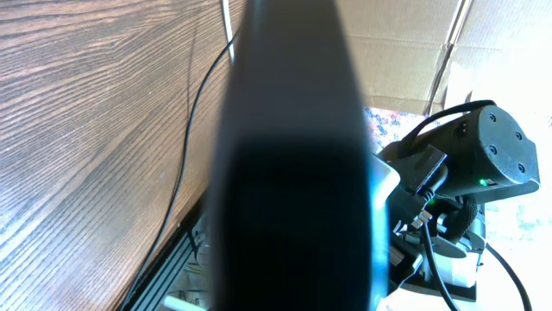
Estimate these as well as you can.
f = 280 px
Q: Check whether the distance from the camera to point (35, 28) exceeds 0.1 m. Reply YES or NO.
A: YES
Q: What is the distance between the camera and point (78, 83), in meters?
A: 0.256 m
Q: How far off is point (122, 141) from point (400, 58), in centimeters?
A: 74.9 cm
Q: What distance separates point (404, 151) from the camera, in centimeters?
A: 23.7 cm
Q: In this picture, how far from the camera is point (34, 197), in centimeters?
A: 23.9 cm
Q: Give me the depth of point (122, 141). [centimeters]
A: 31.8 cm
